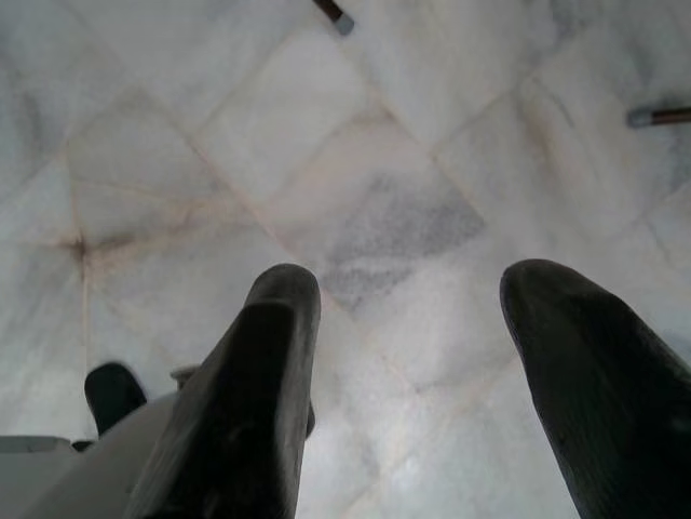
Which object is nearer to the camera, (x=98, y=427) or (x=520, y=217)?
(x=98, y=427)

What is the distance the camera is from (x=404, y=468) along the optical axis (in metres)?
0.66

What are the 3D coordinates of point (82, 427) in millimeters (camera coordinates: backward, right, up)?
(-633, -391, -255)

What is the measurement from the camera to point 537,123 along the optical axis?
701 millimetres

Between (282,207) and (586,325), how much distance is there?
613mm

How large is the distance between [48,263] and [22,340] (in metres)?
0.12

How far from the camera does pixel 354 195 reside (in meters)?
0.67

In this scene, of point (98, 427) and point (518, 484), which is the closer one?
point (98, 427)

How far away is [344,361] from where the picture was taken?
659mm

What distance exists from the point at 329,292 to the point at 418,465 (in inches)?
11.69

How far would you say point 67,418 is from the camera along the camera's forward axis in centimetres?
63.2

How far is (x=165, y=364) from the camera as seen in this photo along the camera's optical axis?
0.64m

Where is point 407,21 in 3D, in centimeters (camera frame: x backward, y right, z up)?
(-67.9, 9.3, 36.5)

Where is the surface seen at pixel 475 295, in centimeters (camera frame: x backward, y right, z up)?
(-67.4, 19.7, -6.5)

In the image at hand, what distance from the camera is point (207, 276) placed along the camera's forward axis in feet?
2.13

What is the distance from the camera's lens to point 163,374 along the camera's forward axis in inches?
25.27

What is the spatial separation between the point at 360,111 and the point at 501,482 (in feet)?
2.02

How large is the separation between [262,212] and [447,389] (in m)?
0.39

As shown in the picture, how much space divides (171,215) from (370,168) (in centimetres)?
31.0

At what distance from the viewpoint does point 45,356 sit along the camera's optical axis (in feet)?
2.07
